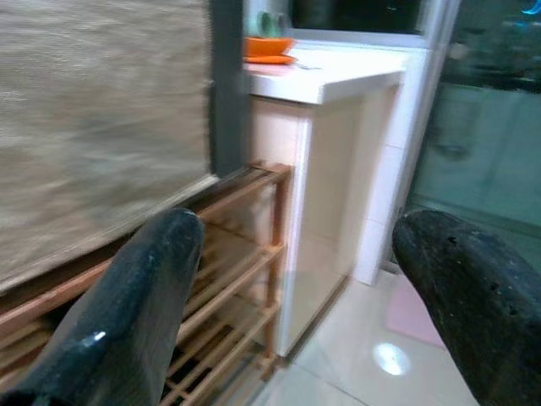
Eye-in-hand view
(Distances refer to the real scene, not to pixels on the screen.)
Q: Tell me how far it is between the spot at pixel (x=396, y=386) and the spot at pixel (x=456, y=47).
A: 99.1 cm
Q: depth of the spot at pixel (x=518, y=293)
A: 6.1 cm
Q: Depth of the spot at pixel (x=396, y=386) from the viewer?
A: 91.2 cm
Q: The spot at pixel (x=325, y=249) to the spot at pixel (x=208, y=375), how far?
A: 40.7 cm
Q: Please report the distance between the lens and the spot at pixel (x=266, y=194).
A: 68.0 cm
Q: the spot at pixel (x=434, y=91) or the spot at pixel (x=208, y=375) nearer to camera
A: the spot at pixel (x=208, y=375)
